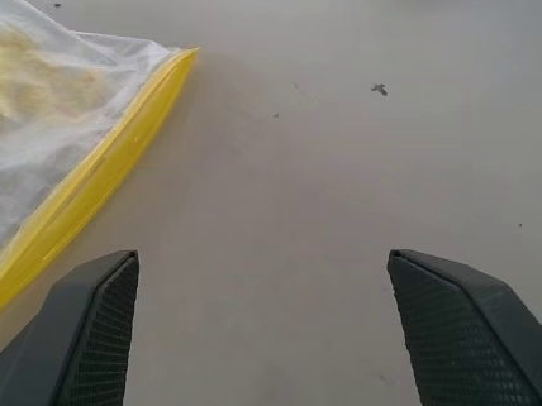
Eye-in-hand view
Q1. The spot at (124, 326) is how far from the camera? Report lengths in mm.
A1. Depth: 86 mm.

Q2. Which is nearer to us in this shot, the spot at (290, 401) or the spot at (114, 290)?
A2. The spot at (114, 290) is nearer.

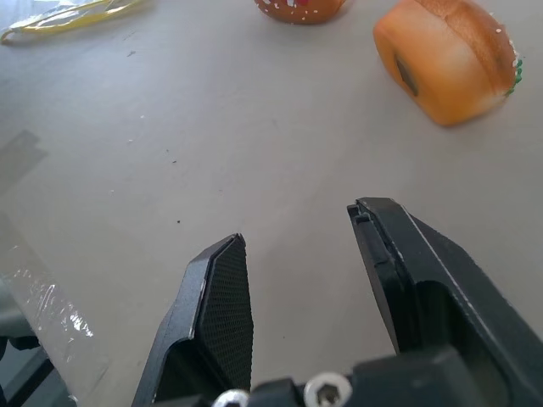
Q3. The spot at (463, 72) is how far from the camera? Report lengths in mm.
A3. Depth: 148 mm.

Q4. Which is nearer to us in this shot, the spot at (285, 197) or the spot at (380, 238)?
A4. The spot at (380, 238) is nearer.

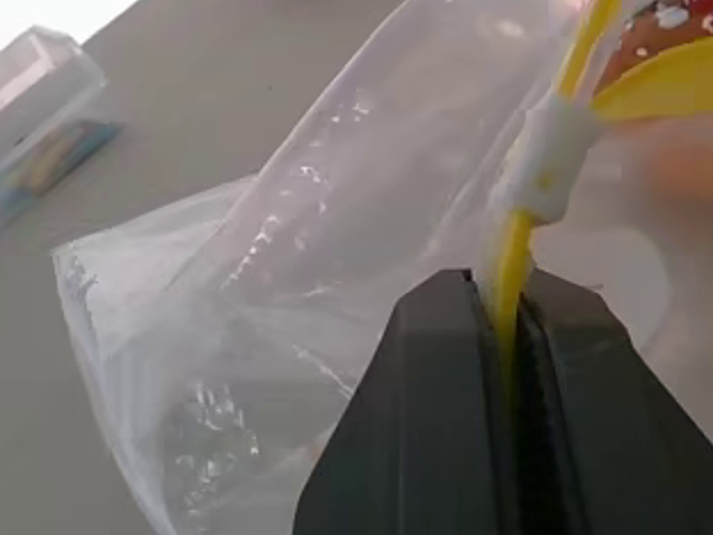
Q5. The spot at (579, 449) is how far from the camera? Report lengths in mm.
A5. Depth: 67 mm.

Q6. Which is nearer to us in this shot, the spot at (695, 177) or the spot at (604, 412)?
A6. The spot at (604, 412) is nearer.

